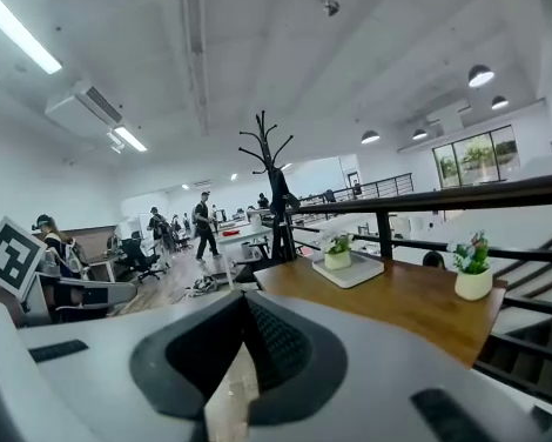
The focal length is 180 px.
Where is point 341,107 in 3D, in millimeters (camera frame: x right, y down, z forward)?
(1927, -3096, 4370)

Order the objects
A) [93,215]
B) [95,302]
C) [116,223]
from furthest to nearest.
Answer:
[116,223] → [93,215] → [95,302]

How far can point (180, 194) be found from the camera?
15.067 feet

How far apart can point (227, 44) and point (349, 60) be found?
2446mm

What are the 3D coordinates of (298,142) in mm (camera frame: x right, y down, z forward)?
(682, -2147, 4682)

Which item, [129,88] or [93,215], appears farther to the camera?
[93,215]

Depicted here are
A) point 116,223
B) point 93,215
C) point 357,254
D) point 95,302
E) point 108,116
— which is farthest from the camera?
point 116,223

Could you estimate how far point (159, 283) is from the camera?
2999 millimetres

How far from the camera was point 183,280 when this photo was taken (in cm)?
298.6

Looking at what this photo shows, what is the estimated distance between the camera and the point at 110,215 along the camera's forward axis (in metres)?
3.37

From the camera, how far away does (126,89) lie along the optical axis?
5.655ft

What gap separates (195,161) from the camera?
4.21 m

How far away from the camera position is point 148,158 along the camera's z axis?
12.306 ft

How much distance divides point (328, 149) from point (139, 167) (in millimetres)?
5373

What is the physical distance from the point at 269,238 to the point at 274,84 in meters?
3.18

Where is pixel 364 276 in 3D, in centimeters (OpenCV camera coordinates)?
(36.4, 22.8, 69.9)

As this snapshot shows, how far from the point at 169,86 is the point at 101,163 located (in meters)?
3.07

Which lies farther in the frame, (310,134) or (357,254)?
(310,134)

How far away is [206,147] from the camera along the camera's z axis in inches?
164.50

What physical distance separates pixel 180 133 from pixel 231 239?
3.30 m

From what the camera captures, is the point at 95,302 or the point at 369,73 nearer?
the point at 95,302

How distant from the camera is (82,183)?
247.4 centimetres

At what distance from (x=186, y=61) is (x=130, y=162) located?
337.6 cm
